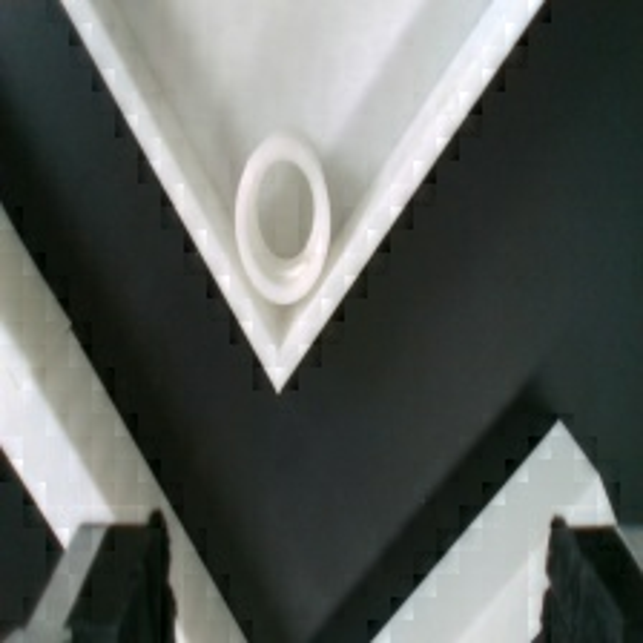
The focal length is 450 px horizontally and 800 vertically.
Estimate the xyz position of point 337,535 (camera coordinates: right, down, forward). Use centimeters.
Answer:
(0.5, 5.7, 21.0)

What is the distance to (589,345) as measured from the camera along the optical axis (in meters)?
0.200

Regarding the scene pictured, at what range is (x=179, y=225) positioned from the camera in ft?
0.607

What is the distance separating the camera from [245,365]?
0.642ft

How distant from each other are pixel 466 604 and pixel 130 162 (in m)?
0.171

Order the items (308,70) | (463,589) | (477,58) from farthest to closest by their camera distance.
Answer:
(463,589)
(308,70)
(477,58)

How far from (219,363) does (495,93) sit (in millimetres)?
129

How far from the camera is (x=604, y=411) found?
0.676ft

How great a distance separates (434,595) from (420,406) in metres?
0.049

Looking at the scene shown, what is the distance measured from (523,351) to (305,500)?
10.4cm

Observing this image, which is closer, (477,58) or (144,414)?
(477,58)

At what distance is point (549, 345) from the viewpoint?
200 mm

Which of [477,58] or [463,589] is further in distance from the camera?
[463,589]

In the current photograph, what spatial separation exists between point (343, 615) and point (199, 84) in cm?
14.9

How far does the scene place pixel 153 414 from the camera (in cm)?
19.8

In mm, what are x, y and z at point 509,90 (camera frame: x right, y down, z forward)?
(73, -51, 181)

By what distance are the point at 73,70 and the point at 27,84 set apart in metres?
0.018

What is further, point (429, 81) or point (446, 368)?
point (446, 368)

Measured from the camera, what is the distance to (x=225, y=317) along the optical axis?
19.2cm

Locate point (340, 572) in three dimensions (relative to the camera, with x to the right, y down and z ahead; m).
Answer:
(0.007, 0.068, 0.214)

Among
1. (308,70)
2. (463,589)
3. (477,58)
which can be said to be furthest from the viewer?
(463,589)

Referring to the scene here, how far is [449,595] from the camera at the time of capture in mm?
199

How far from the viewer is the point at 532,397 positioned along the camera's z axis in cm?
20.3
